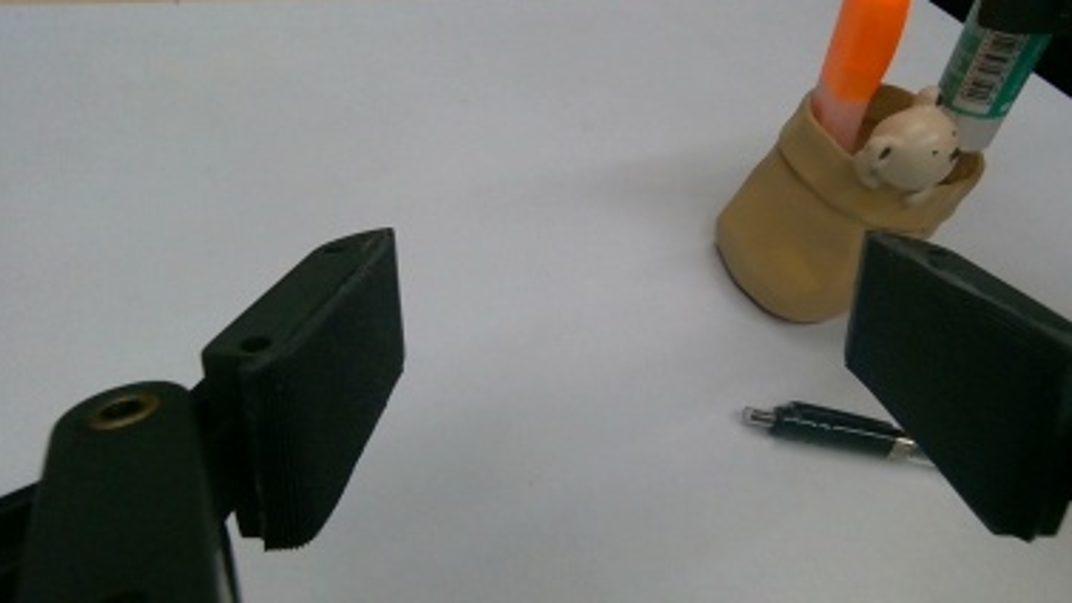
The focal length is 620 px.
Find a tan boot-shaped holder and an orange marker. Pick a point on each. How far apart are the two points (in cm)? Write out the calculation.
Tan boot-shaped holder: at (800, 223), depth ≈ 23.4 cm
Orange marker: at (863, 41), depth ≈ 19.9 cm
Offset in the image plane ≈ 5.7 cm
Depth offset = 23.4 − 19.9 = 3.5 cm
Total distance = √(offset in the image plane² + depth offset²) = √(5.7² + 3.5²) = 6.7 cm
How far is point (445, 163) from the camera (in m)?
0.28
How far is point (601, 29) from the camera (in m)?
0.40
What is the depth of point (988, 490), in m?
0.08
